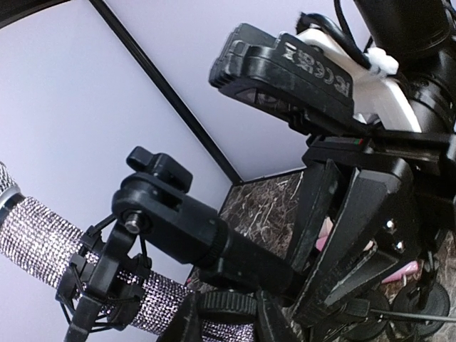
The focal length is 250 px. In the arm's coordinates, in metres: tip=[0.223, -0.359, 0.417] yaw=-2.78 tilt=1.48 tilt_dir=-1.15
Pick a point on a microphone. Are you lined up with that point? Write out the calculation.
Microphone: pixel (40, 241)
Going straight down, the gripper lands at: (228, 301)
Gap right in the picture ≈ -0.070 m
Gap up in the picture ≈ 0.013 m
Picture right, in the arm's axes = (cos(yaw), sin(yaw)) = (cos(-2.78), sin(-2.78)) = (-0.935, -0.354)
Picture up, in the arm's axes = (-sin(yaw), cos(yaw)) = (0.354, -0.935)
Move = gap right × picture right + gap up × picture up = -0.070 × (-0.935, -0.354) + 0.013 × (0.354, -0.935) = (0.070, 0.013) m
Goal = tip + move = (0.223, -0.359) + (0.070, 0.013) = (0.293, -0.346) m
Distance to move = √(0.070² + 0.013²) = 0.071 m
Lined up (within 0.02 m)? 0.071 ≥ 0.02, so no
